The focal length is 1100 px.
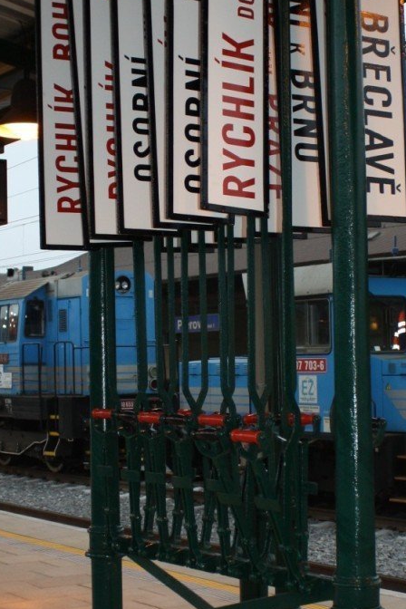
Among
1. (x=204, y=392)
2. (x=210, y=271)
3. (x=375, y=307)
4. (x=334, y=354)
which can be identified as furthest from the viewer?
(x=210, y=271)

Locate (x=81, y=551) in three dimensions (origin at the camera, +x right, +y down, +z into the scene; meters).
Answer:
(-1.09, 2.20, 9.70)

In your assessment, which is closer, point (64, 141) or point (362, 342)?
point (362, 342)

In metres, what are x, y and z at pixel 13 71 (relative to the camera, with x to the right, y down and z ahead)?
(-1.32, -1.62, 7.66)

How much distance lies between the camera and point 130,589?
7.90 m

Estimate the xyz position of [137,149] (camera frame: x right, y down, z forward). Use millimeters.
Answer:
(-207, -485, 3464)

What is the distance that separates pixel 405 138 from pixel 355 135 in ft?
1.40

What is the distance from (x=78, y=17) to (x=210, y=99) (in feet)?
3.53

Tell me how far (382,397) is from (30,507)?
15.4ft

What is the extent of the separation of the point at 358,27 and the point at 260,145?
0.40 meters

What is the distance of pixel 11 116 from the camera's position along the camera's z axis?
6.66 metres

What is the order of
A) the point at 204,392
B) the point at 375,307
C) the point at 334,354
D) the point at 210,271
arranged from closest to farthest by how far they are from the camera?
the point at 334,354 < the point at 204,392 < the point at 375,307 < the point at 210,271

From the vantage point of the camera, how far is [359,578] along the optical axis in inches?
107

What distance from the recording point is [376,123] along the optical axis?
3.11m

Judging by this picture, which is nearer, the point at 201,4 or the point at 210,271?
the point at 201,4

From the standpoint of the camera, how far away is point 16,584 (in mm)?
8326

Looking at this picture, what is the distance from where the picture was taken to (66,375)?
1814cm

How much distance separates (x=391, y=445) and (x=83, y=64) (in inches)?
345

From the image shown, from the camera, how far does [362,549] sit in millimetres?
2720

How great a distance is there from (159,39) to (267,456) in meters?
1.32

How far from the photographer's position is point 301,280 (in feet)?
41.4

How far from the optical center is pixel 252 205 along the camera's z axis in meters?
2.95
